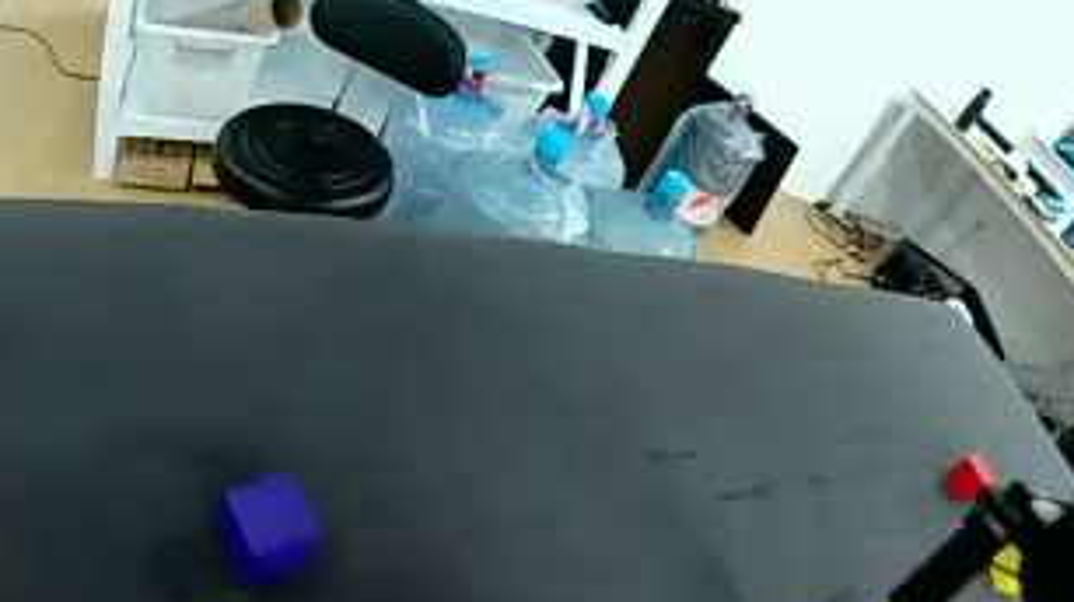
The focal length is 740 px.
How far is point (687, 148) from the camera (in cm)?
203.2
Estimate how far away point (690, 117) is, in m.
1.983
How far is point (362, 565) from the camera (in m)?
0.300
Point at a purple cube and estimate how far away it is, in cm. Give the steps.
Position in the image: (274, 533)
Edge pixels: (248, 484), (292, 572)
Span in pixels = √((292 − 248)² + (572 − 484)²) = 98 px
Actual span ≈ 3.8 cm
Depth = focal length × actual span / span in pixels = 740 × 3.8 / 98 = 28.7 cm
